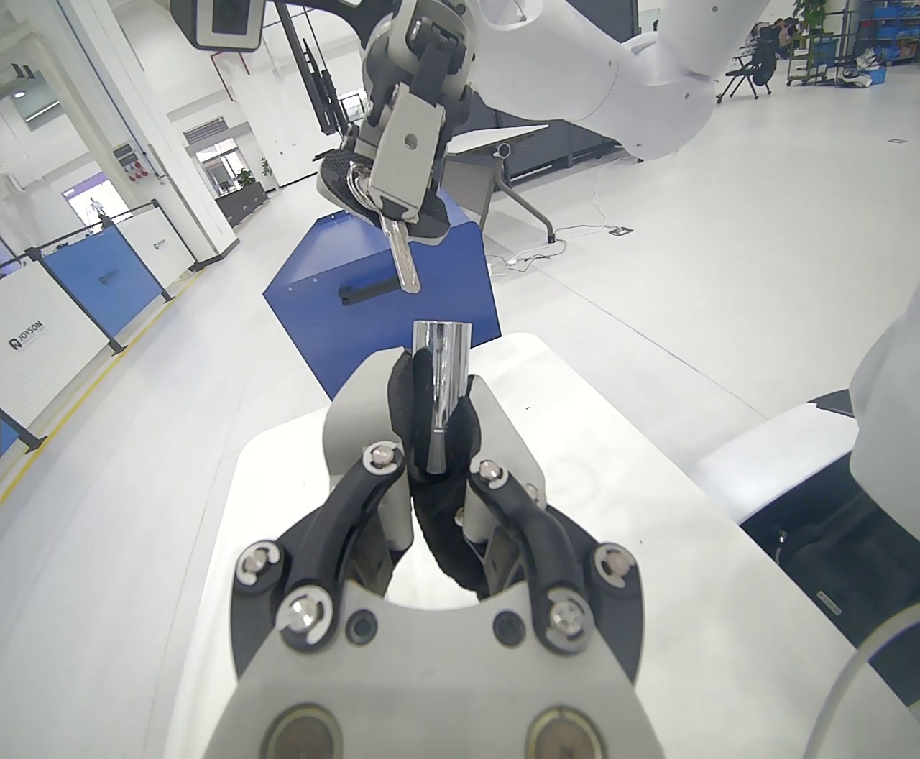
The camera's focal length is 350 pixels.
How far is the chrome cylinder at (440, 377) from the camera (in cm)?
11.9
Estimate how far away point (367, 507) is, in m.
0.080
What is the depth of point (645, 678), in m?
0.253
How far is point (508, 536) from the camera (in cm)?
7.9
